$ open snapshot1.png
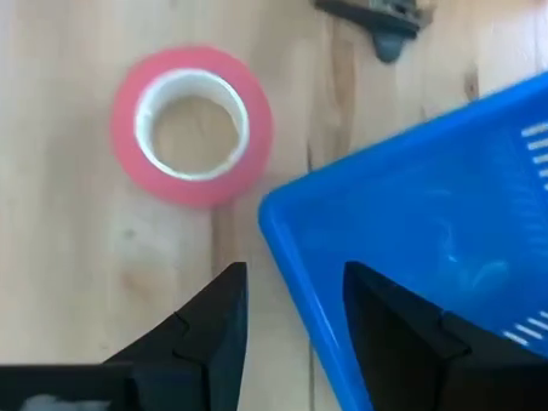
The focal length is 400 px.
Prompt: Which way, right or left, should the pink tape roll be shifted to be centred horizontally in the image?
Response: right

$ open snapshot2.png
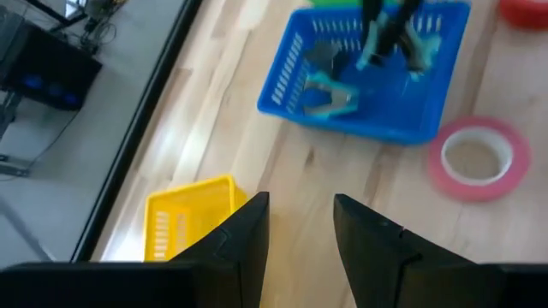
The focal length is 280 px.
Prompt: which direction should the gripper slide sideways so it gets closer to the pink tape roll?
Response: right

